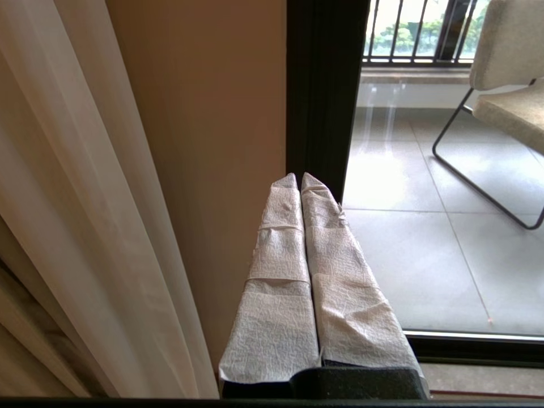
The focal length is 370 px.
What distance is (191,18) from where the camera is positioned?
0.40 meters

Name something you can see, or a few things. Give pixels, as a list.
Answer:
- curtains (46, 198)

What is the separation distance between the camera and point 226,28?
16.07 inches

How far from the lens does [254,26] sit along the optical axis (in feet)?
1.34

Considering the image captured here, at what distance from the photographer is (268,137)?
50.7 centimetres

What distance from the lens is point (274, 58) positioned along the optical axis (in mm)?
434

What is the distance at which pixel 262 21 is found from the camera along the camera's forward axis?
16.00 inches

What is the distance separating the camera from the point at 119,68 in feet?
1.24

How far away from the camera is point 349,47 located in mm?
449
